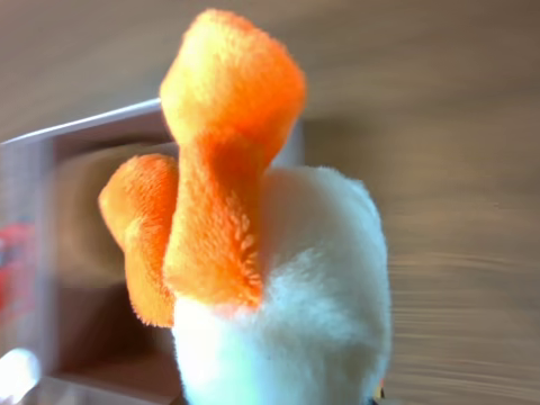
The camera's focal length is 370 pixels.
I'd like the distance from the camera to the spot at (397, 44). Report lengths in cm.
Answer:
25.2 centimeters.
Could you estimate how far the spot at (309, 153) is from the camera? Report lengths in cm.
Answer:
27.9 centimeters.
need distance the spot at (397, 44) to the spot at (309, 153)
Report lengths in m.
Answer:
0.098 meters.
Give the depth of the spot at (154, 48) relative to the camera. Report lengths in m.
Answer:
0.352 meters.
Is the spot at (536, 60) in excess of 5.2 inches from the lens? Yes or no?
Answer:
Yes.
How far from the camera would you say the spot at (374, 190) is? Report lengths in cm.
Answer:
25.8 centimeters.
